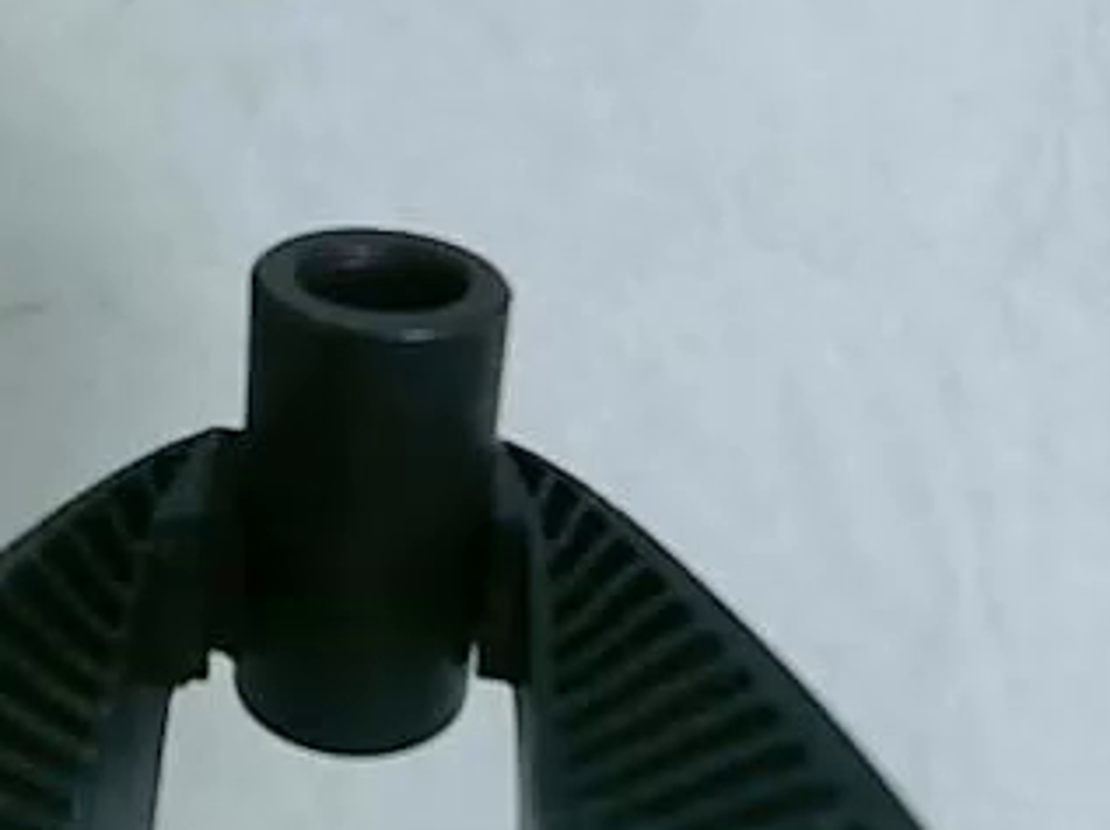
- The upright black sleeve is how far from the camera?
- I'd say 11.6 centimeters.
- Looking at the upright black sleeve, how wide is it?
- Best guess: 2.0 centimeters.
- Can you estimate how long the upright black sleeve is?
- 4.3 centimeters end to end.
